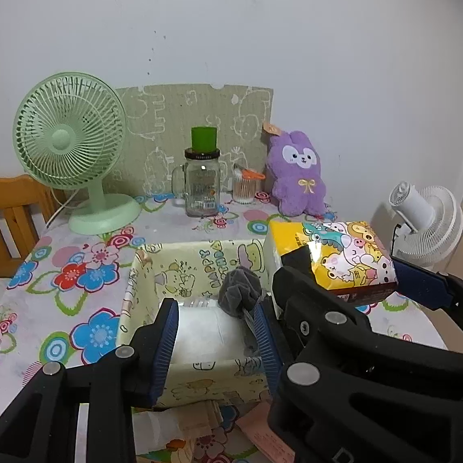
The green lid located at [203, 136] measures 5cm across.
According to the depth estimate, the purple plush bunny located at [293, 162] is 54cm from the camera.
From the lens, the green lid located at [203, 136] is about 46cm away.
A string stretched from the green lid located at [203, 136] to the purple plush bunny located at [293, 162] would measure 22cm.
